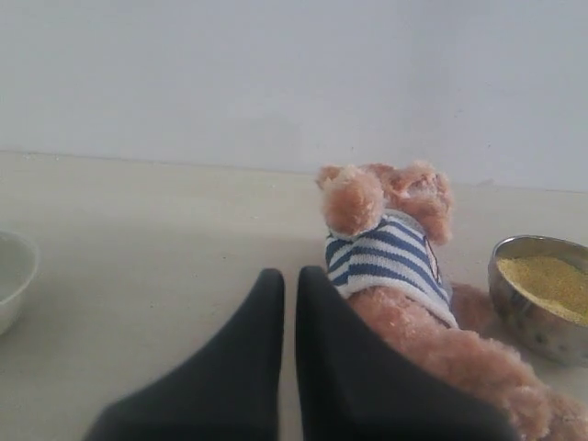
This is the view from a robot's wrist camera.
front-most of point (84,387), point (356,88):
point (84,387)
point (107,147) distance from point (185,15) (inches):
9.5
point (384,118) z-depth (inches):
28.0
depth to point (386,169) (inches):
17.7
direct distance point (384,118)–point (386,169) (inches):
11.2
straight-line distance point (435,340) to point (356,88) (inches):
18.8
